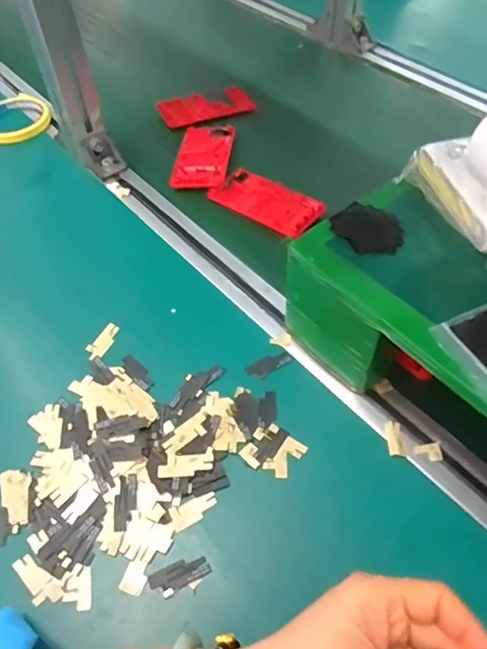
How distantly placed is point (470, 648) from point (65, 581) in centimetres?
24.6

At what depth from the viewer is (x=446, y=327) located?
1.070 feet

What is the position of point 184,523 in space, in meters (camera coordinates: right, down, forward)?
(-0.041, 0.140, 0.363)

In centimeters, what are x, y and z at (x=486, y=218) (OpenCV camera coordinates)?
(16.5, -7.2, 35.0)

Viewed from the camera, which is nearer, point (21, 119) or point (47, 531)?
point (47, 531)

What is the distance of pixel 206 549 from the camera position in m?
0.35

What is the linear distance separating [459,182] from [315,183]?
0.971 ft

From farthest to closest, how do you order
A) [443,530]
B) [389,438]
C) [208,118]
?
[208,118]
[389,438]
[443,530]

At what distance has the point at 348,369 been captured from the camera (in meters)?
0.40

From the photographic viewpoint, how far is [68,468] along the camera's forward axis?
1.260 feet

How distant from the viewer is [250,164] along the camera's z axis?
2.080 ft

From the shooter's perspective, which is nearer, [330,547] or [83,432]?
[330,547]

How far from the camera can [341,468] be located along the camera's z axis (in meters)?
0.38

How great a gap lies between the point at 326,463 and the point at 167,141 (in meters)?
0.47

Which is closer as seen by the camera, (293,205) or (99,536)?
(99,536)

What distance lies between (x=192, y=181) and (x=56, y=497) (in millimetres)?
360

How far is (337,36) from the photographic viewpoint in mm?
771

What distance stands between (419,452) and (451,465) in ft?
0.08

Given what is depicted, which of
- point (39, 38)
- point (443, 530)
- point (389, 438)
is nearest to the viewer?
point (443, 530)

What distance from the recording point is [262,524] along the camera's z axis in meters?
0.36

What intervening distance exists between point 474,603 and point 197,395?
0.802 ft

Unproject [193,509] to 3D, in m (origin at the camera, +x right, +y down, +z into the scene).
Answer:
(-0.036, 0.132, 0.369)

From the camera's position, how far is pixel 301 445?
39.4 cm
